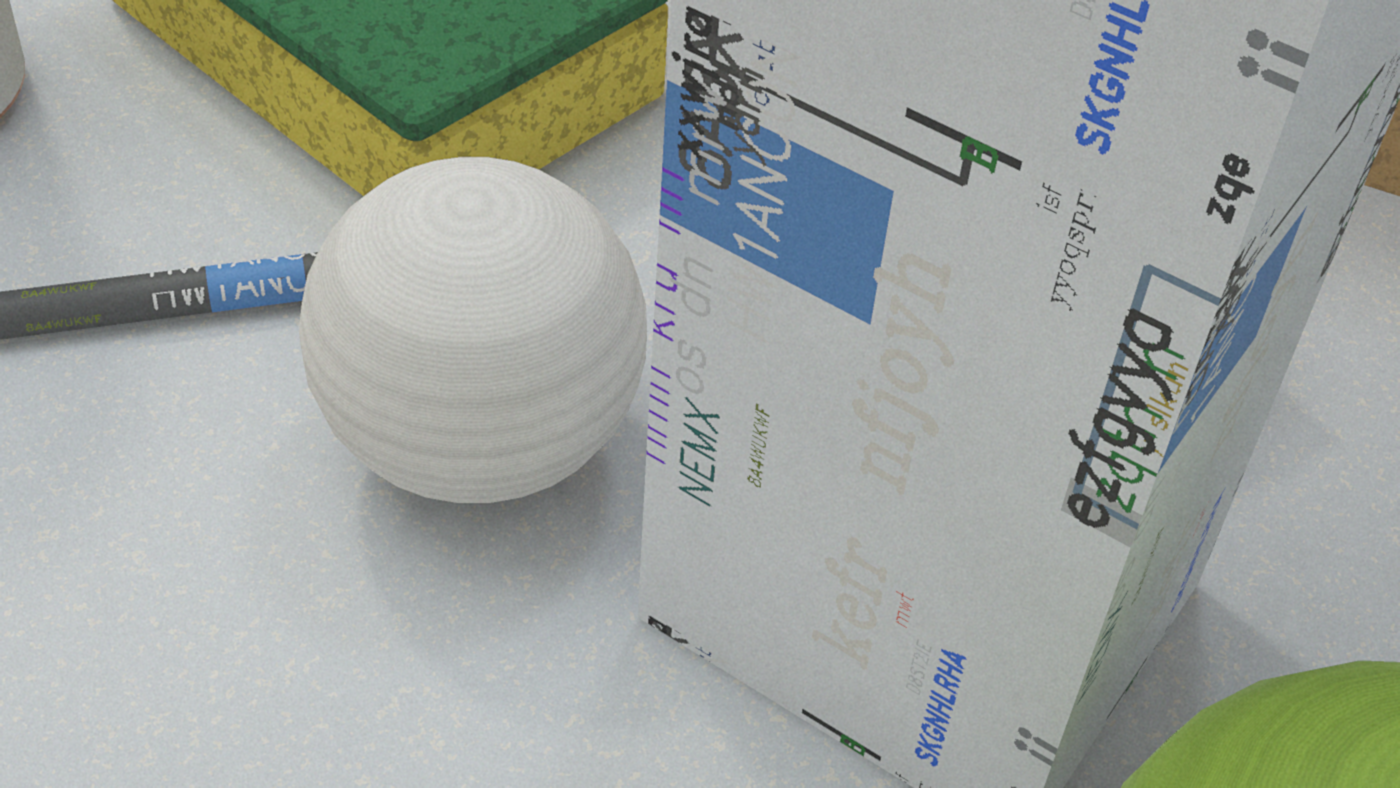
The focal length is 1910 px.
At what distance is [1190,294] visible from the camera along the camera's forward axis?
20.2cm

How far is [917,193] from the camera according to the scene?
217mm

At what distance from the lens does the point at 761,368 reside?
25.3 cm

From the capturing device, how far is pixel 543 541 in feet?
1.057

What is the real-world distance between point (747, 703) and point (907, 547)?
57 millimetres

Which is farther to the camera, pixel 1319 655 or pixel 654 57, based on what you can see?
pixel 654 57

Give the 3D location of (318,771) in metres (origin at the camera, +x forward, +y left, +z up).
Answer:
(0.290, 0.058, -0.057)

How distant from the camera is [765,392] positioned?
0.256m

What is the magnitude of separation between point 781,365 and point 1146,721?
0.099 meters

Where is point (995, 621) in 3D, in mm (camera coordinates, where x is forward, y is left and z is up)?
(256, -40, -30)

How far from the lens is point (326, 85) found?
363 millimetres

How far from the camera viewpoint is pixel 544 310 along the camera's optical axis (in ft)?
0.951

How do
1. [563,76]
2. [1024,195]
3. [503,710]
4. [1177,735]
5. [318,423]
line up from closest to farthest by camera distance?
[1024,195] → [1177,735] → [503,710] → [318,423] → [563,76]

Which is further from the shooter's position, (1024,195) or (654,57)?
(654,57)

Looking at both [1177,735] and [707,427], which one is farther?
[707,427]

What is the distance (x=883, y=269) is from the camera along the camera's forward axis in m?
0.228

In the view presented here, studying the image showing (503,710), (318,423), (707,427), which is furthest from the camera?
(318,423)

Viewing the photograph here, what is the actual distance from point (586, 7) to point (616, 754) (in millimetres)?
152

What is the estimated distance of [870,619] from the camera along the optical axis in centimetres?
27.3

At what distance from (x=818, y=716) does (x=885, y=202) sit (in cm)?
10.5

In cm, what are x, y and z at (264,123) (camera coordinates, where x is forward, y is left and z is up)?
(39.0, 8.9, 5.5)

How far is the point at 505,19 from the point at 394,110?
34 mm

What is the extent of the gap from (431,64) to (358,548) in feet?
0.314
